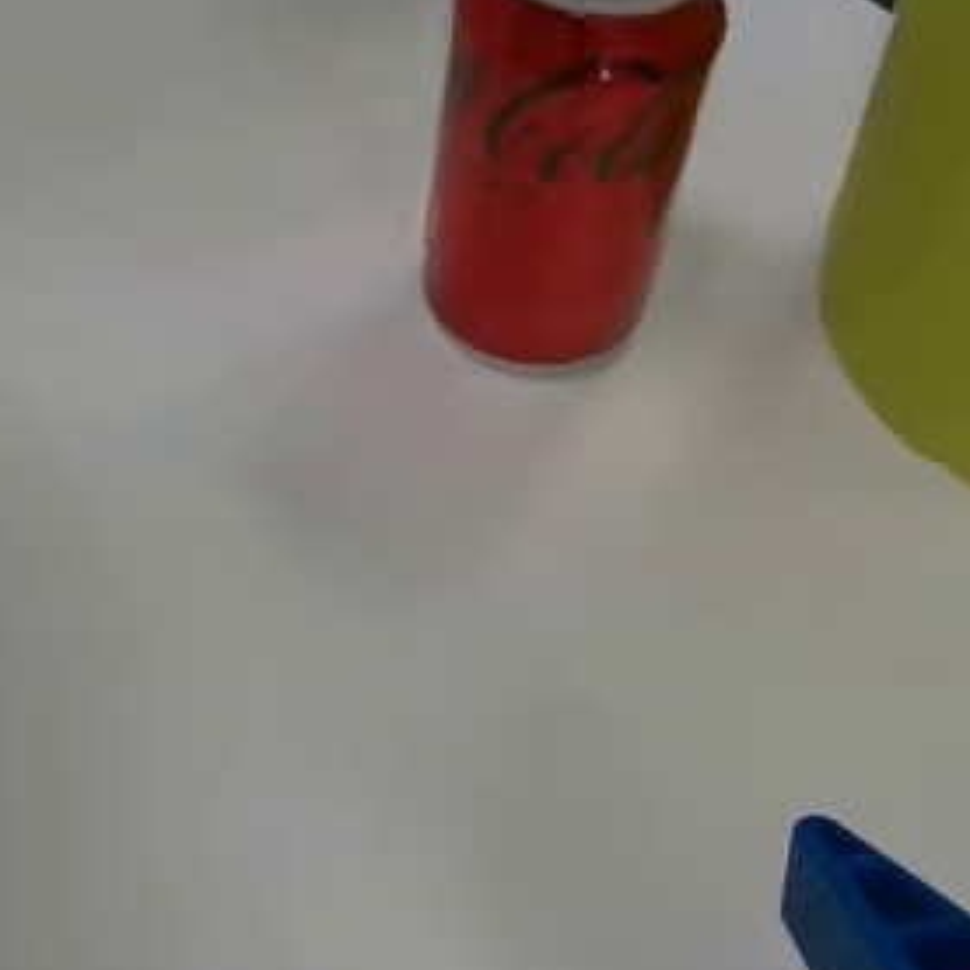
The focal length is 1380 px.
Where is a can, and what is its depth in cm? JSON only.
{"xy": [583, 54], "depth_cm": 30.9}
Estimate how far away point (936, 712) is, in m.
0.34
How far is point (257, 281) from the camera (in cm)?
41.7
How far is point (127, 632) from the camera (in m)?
0.34
